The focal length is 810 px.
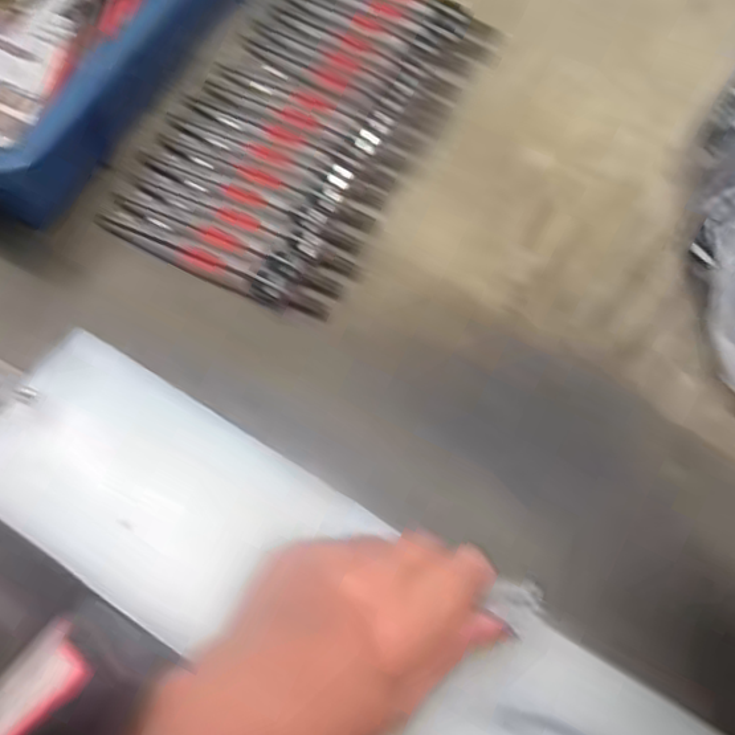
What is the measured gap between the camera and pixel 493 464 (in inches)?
15.86

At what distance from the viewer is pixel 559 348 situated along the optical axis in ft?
1.374

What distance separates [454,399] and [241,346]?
10.9cm

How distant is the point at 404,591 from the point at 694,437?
0.588 feet

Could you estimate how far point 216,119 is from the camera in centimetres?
44.4

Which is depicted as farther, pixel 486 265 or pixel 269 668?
pixel 486 265

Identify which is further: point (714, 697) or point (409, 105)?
point (409, 105)

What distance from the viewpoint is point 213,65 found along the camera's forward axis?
0.461 m

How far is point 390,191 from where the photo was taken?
1.436 feet

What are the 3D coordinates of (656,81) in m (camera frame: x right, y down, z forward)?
(0.170, -0.172, 0.499)

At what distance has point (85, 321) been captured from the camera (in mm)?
391

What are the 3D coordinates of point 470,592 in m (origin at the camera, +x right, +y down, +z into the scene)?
(0.036, 0.083, 0.311)

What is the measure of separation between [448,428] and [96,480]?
17.0 cm

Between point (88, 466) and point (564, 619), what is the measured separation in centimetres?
22.5

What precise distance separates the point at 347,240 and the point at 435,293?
0.053 meters

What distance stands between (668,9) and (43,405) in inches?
17.60

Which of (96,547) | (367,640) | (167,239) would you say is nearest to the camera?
(367,640)

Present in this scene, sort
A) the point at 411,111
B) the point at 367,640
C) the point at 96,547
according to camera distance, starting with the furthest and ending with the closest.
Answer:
1. the point at 411,111
2. the point at 96,547
3. the point at 367,640

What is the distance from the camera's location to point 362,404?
40.1 centimetres

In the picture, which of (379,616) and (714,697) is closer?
(379,616)

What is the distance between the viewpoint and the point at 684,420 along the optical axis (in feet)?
1.327

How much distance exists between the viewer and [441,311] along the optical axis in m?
0.416

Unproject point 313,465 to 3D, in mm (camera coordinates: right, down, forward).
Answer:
(-28, 47, 392)
